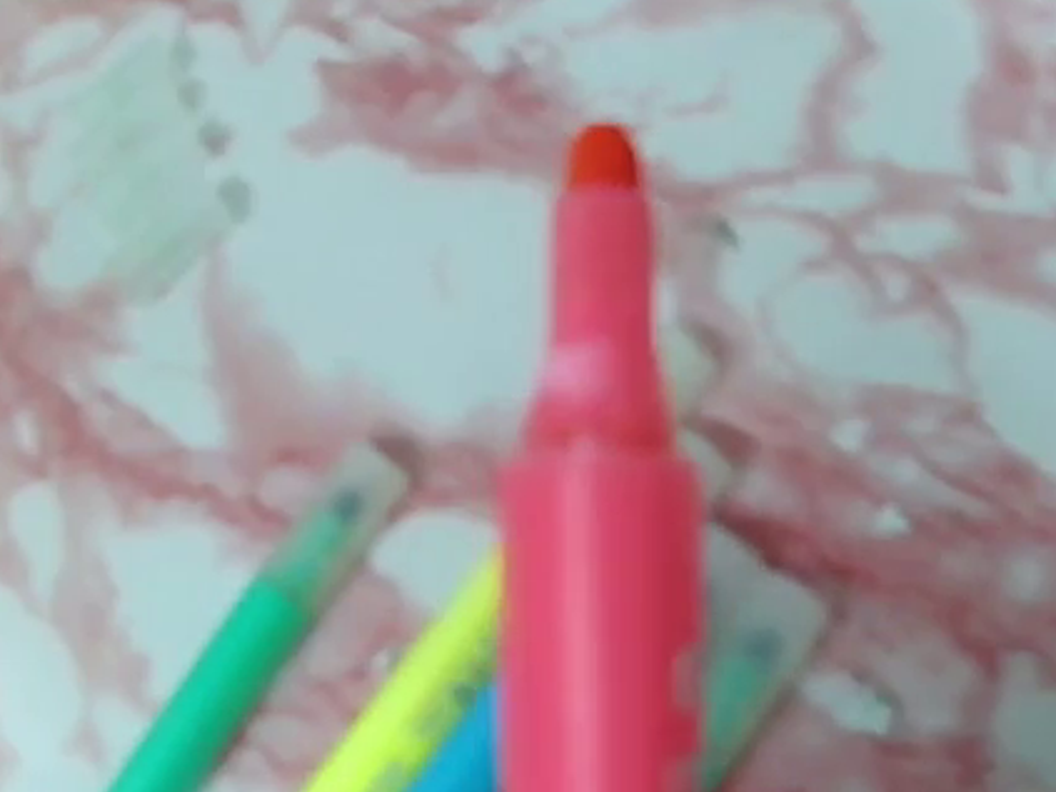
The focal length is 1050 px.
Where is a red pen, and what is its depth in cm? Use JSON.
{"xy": [597, 640], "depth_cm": 7.0}
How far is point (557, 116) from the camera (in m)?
0.252
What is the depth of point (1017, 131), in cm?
22.9
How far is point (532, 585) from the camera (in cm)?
7.2
